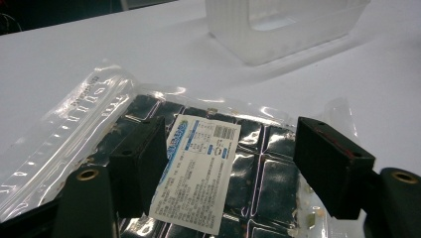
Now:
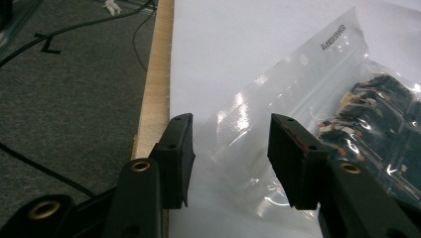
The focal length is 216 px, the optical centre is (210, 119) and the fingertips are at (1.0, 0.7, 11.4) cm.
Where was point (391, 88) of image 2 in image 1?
[138, 105]
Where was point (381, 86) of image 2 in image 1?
[133, 108]
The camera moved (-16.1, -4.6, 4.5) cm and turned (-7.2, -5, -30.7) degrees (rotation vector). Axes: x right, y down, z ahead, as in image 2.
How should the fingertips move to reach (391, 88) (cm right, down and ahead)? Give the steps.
In image 1: (138, 105)
Lens distortion: small
With the camera's turn undone = (138, 105) rotated by (7.2, 5, 30.7) degrees = (180, 49)
Disparity in x = 180 - 391 = -211 px
Pixels from centre = 180 - 210 = -30 px
Depth = (focal length · move right - pixels from centre · move ahead) / disparity = (216 · (-16.1) - (-30) · 4.5) / (-211) = (-3477.6 - (-135)) / (-211) = -3342.6 / (-211) = 15.8 cm
Right of the camera ≈ 13.4 cm
Down from the camera ≈ -2.3 cm
Offset = (right, down, depth) - fingertips = (13.4, -2.3, 15.8) - (1.0, 0.7, 11.4) = (12.4, -3.0, 4.4) cm
If I closed now, would that point be between the fingertips? no
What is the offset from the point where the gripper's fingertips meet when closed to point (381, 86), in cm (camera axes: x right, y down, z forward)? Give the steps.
In image 1: (133, 108)
Lens distortion: small
With the camera's turn undone = (133, 108) rotated by (7.2, 5, 30.7) degrees = (175, 49)
Disparity in x = 175 - 381 = -206 px
Pixels from centre = 175 - 210 = -35 px
Depth = (focal length · move right - pixels from centre · move ahead) / disparity = (216 · (-16.1) - (-35) · 4.5) / (-206) = (-3477.6 - (-157.5)) / (-206) = -3320.1 / (-206) = 16.1 cm
Right of the camera ≈ 12.9 cm
Down from the camera ≈ -2.5 cm
Offset = (right, down, depth) - fingertips = (12.9, -2.5, 16.1) - (1.0, 0.7, 11.4) = (11.9, -3.2, 4.7) cm
If I closed now, would that point be between the fingertips? no
